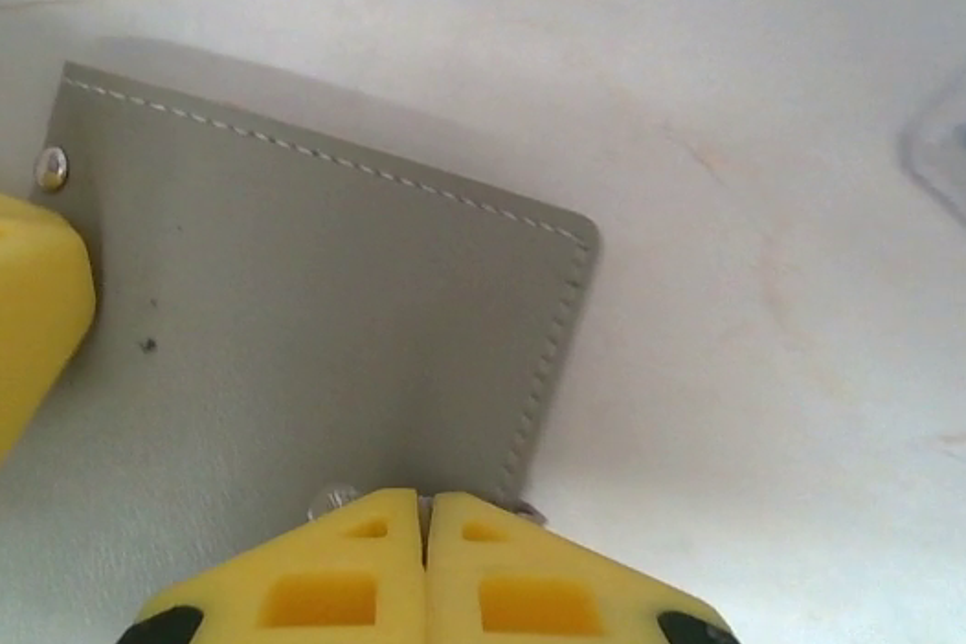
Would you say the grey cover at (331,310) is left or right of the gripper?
left

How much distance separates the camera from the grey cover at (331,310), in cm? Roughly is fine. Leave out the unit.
11

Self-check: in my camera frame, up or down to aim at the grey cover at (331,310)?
up

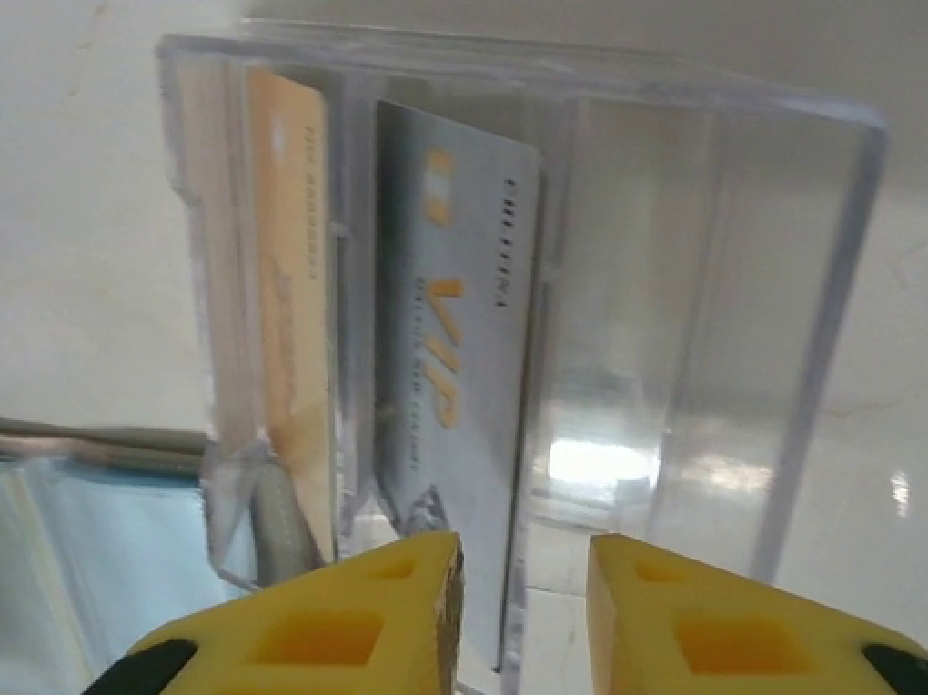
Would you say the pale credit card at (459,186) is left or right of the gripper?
left

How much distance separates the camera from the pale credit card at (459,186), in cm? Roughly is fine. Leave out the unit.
11

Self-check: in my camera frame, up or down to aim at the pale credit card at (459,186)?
up

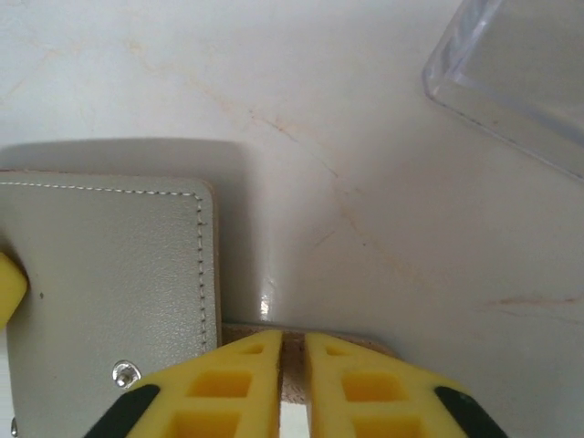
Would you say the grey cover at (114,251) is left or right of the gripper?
left

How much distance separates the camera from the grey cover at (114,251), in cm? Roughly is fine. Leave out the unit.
10

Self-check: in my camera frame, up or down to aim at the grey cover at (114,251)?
up

